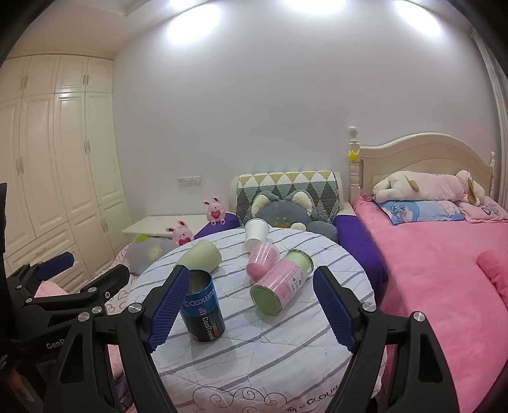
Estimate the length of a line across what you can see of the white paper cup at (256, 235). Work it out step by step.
Physical size ≈ 5.9 cm
Edges: (245, 235), (267, 235)
Size in pixels = 267 - 245 = 22 px
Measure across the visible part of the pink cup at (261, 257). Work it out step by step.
Physical size ≈ 8.3 cm
Edges: (247, 273), (274, 245)
Size in pixels = √((274 - 247)² + (273 - 245)²) = 39 px
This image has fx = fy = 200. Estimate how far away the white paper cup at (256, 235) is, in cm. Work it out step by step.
Depth = focal length · physical size / size in pixels = 200 · 5.9 / 22 = 53.6 cm
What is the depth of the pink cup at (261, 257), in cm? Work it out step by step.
Depth = focal length · physical size / size in pixels = 200 · 8.3 / 39 = 42.6 cm
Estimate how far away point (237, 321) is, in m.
0.30
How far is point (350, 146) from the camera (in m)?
1.08
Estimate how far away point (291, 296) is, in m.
0.31
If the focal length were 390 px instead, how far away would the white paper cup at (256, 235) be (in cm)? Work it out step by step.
Depth = focal length · physical size / size in pixels = 390 · 5.9 / 22 = 104.6 cm
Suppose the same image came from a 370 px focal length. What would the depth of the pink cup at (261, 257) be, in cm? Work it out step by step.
Depth = focal length · physical size / size in pixels = 370 · 8.3 / 39 = 78.7 cm
